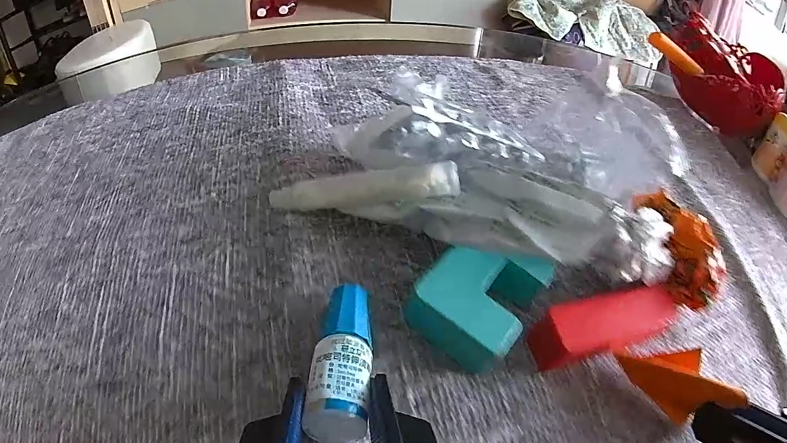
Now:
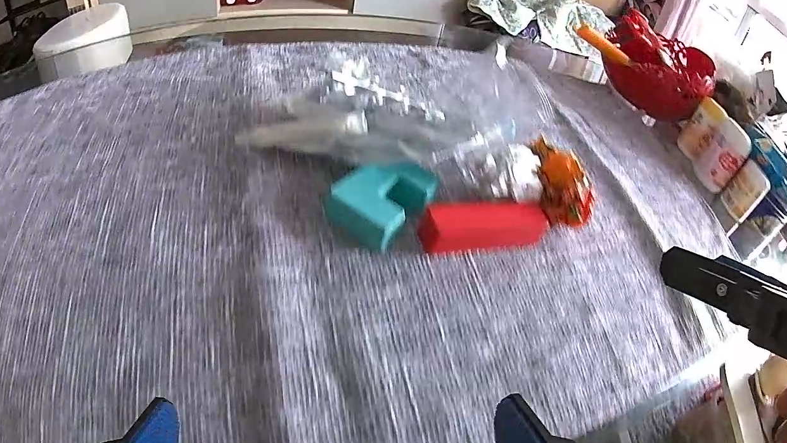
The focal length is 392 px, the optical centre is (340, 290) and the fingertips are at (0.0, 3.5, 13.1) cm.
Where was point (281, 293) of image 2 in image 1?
out of view
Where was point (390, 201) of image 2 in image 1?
[495, 300]
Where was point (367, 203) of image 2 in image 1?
[468, 307]
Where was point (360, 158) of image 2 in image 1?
[450, 231]
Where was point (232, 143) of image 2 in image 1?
[267, 202]
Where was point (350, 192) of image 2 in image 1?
[443, 290]
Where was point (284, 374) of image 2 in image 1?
out of view
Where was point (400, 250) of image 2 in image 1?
[507, 371]
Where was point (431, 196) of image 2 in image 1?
[546, 287]
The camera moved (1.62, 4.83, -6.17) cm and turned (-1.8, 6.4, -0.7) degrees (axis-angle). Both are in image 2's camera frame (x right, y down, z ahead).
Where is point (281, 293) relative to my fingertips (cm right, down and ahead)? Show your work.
Match in image 1: out of view, so can't triangulate
Estimated depth ≈ 18.5 cm
Right of the camera = (x - centre x) * depth / focal length = (281 - 340) * 18.5 / 392 = -2.8 cm
Down from the camera = (y - centre y) * depth / focal length = (293 - 290) * 18.5 / 392 = 0.1 cm
From the fingertips = (right, down, depth) - fingertips = (-2.8, 0.1, 18.5) - (0.0, 3.5, 13.1) = (-2.8, -3.4, 5.4) cm
Would closing now pinch that exact spot? no
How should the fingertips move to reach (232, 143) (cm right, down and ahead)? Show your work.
Match in image 1: (267, 202)
Lens distortion: too large to triangulate
Estimated depth ≈ 24.2 cm
Right of the camera ≈ -7.2 cm
Down from the camera ≈ -9.8 cm
From the fingertips = (right, down, depth) - fingertips = (-7.2, -9.8, 24.2) - (0.0, 3.5, 13.1) = (-7.2, -13.3, 11.1) cm
Would closing now pinch that exact spot? no
